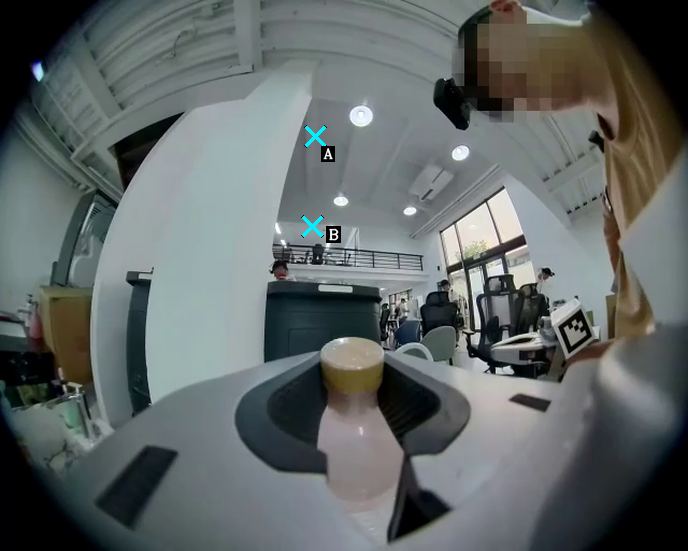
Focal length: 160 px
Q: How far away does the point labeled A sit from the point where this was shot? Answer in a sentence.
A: From the viewpoint of this photo, the point labeled A is 3.30 m away.
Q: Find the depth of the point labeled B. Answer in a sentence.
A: The point labeled B has a depth from the camera of 5.67 m.
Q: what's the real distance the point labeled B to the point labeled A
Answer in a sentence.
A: The point labeled B and the point labeled A sit about 2.97 m from each other.
